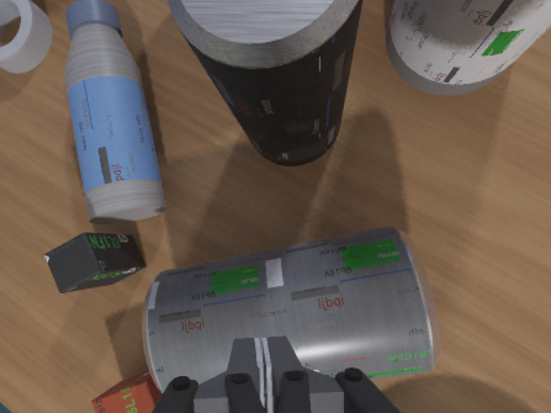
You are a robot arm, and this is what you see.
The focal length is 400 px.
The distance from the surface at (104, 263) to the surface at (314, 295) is 0.11 meters.
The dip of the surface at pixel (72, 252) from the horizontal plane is 0 deg.
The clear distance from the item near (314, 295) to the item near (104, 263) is 0.02 meters.
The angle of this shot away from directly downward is 8 deg.
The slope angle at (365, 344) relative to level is 20 deg.
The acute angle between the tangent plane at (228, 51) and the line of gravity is 45 deg.
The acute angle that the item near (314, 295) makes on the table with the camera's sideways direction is 12 deg.
